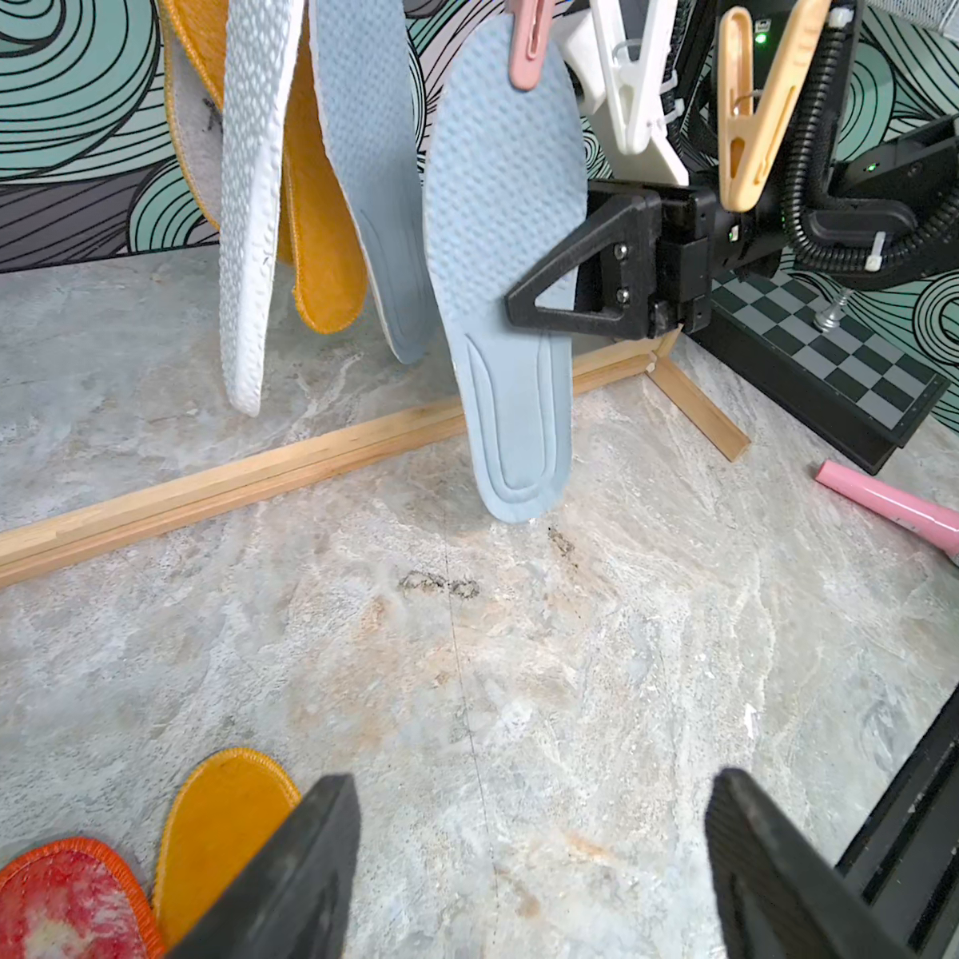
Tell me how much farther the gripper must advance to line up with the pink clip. 210 millimetres in the pointing direction.
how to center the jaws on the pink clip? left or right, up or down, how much Needs 1 millimetre left and 141 millimetres up to point at the pink clip.
